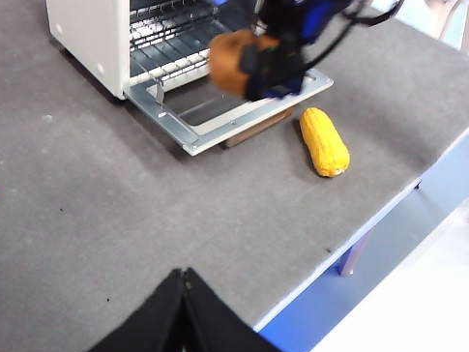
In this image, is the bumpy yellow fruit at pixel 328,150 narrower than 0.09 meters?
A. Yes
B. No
A. Yes

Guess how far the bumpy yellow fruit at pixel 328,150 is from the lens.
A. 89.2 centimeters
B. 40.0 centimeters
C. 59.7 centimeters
C. 59.7 centimeters

